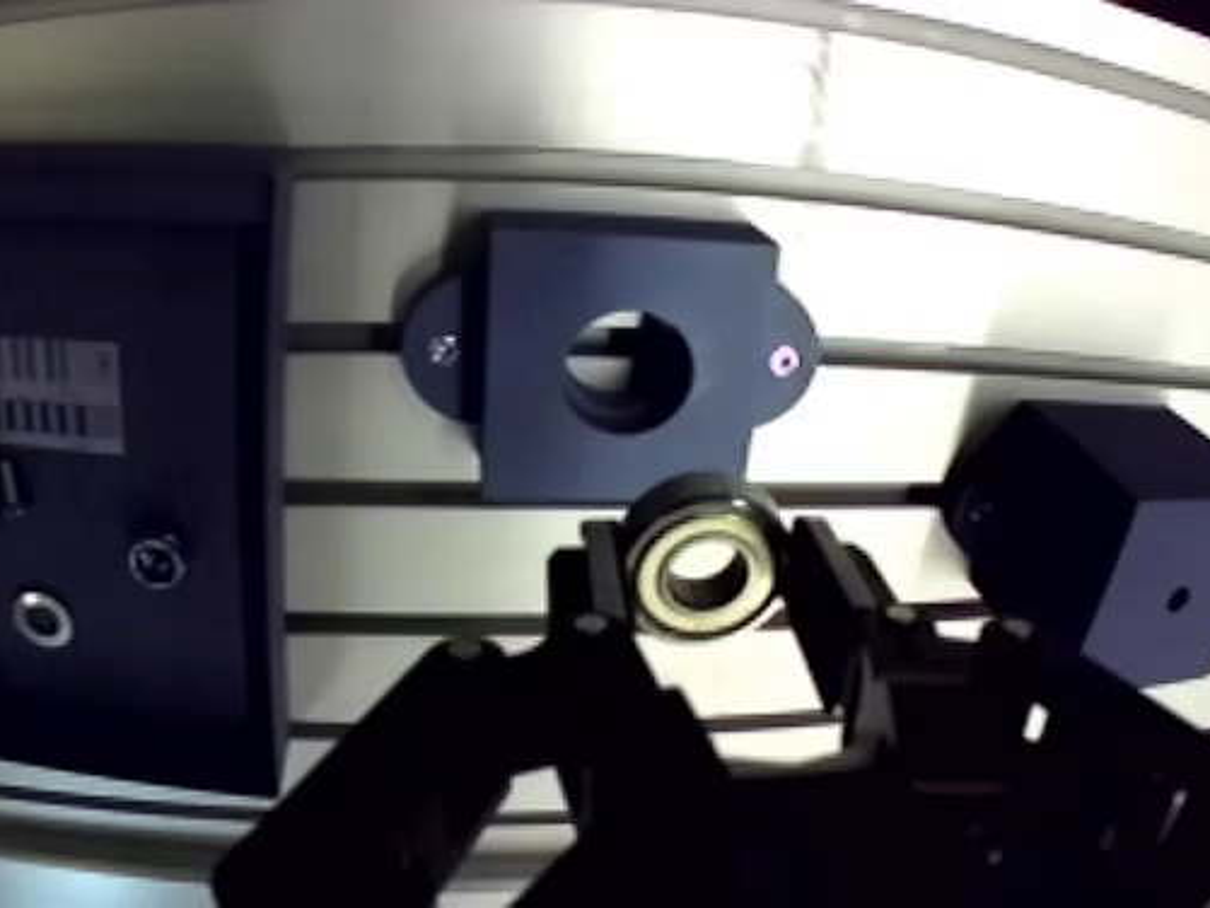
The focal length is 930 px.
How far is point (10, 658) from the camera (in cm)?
29.1
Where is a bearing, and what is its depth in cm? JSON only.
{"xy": [704, 568], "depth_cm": 18.3}
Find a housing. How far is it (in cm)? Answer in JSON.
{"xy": [539, 290], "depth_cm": 23.0}
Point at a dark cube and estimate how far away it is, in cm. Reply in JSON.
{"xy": [1131, 544], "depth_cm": 22.9}
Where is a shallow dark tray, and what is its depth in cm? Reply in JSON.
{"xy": [68, 179], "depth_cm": 19.8}
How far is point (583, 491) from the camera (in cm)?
25.6
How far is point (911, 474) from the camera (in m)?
0.293
